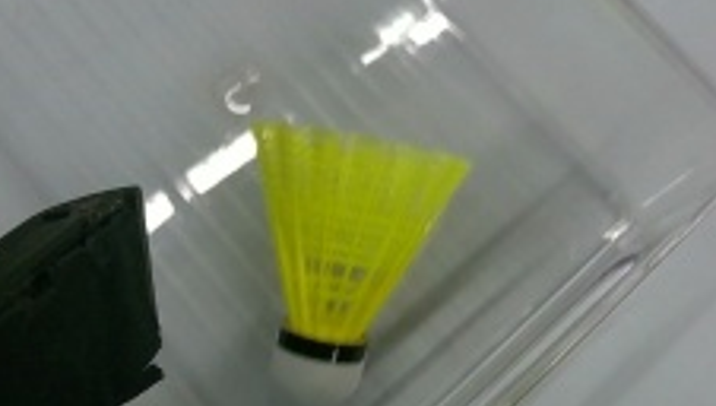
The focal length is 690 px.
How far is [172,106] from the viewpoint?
0.801 ft

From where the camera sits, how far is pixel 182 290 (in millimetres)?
230

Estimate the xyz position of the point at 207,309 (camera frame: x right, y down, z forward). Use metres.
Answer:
(-0.048, 0.034, 0.228)

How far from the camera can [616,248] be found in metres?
0.230

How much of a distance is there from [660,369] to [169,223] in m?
0.170

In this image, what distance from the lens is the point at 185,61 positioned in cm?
24.8

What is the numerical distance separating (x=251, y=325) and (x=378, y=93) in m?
0.090

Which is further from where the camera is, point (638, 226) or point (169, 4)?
point (169, 4)

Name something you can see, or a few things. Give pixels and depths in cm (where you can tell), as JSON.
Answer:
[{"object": "clear plastic box", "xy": [641, 80]}, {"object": "yellow shuttlecock", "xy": [350, 245], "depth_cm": 20.9}]

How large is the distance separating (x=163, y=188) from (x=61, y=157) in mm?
36

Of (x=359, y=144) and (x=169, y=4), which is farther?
(x=169, y=4)

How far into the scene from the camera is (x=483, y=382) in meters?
0.221

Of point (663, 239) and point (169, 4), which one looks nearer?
point (663, 239)

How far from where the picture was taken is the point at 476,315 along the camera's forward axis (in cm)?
22.5

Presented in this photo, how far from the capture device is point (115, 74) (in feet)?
0.810

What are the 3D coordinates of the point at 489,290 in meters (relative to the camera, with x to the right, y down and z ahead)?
(0.044, 0.029, 0.227)

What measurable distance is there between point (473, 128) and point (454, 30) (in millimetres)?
39

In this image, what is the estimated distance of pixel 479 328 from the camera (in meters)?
0.224
